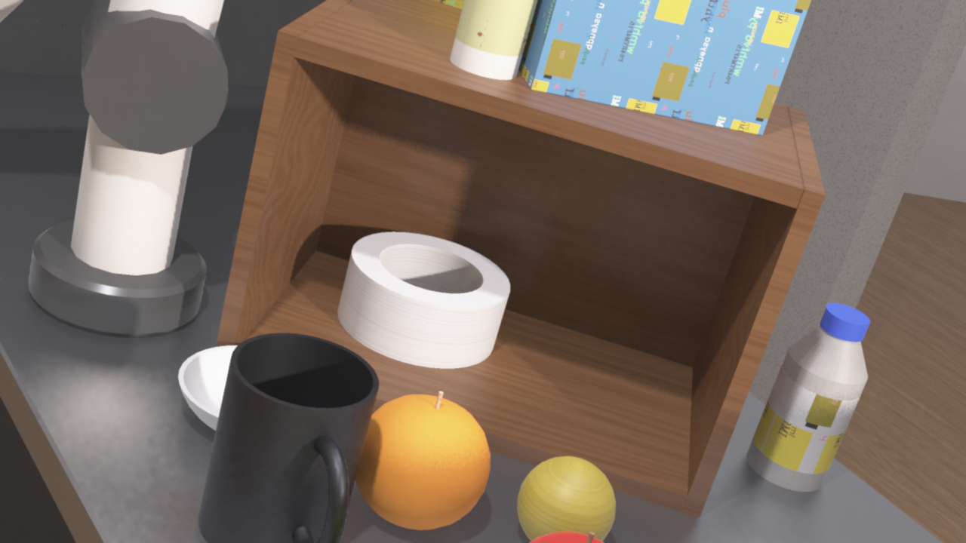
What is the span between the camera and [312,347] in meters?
0.709

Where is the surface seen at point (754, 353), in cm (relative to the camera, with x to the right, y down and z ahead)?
(16.3, 4.9, 78.8)

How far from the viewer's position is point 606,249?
3.227 ft

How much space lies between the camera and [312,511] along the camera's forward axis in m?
0.670

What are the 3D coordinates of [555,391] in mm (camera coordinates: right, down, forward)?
(50, 83, 915)

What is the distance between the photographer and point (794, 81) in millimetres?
2851

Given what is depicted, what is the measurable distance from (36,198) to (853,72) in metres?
2.076

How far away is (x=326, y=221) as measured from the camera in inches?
39.89

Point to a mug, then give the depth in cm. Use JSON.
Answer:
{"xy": [287, 441], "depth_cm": 64.7}

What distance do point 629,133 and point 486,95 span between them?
86mm

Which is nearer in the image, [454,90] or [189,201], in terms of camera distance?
[454,90]

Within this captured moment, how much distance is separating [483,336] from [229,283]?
0.604ft

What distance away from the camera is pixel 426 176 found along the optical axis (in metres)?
0.986

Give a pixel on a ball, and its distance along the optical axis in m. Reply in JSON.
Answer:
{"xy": [566, 499], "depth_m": 0.728}

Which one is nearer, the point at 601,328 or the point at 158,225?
the point at 158,225

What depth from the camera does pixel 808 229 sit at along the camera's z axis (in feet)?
2.477

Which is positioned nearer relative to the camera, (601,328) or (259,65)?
(601,328)

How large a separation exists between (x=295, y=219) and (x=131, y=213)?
11.9 cm

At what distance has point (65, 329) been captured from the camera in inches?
33.27
